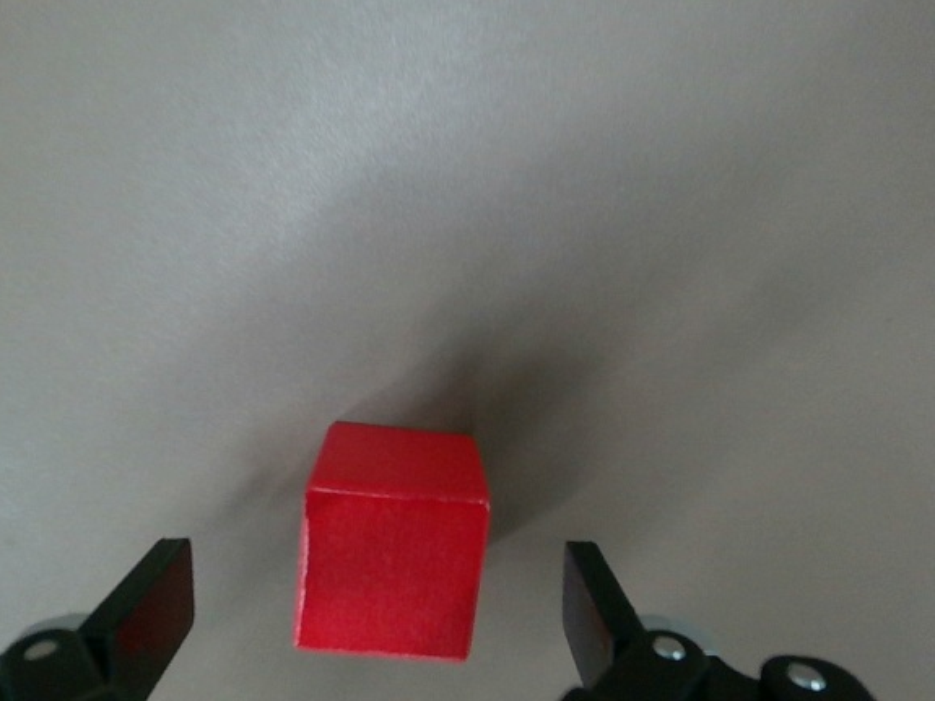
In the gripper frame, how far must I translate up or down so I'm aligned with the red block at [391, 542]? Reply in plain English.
Should be 0.010 metres up.
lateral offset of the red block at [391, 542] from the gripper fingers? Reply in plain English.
From here, 0.003 metres to the right.
